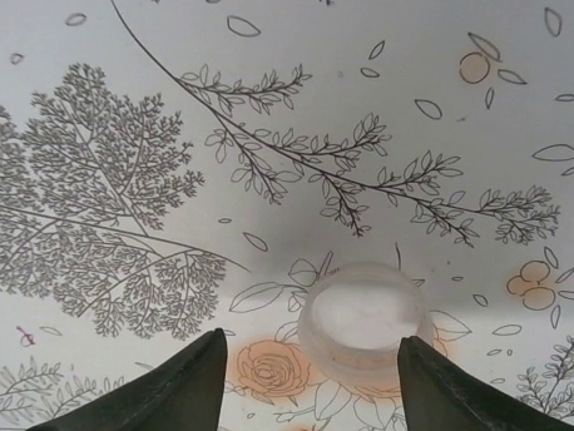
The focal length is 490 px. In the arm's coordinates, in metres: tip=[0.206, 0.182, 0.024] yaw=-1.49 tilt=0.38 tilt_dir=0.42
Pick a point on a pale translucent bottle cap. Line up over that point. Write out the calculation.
Pale translucent bottle cap: pixel (362, 307)
Spot straight below the gripper: (318, 315)
Error right in the picture ≈ 0.014 m
Error up in the picture ≈ 0.004 m
Picture right, in the arm's axes = (cos(yaw), sin(yaw)) = (cos(-1.49), sin(-1.49)) = (0.081, -0.997)
Picture up, in the arm's axes = (-sin(yaw), cos(yaw)) = (0.997, 0.081)
Move = error right × picture right + error up × picture up = 0.014 × (0.081, -0.997) + 0.004 × (0.997, 0.081) = (0.005, -0.014) m
New position = tip + move = (0.206, 0.182) + (0.005, -0.014) = (0.211, 0.168) m
Distance to move = √(0.005² + (-0.014)²) = 0.015 m
Lined up already (within 0.02 m)? 0.015 < 0.02, so yes
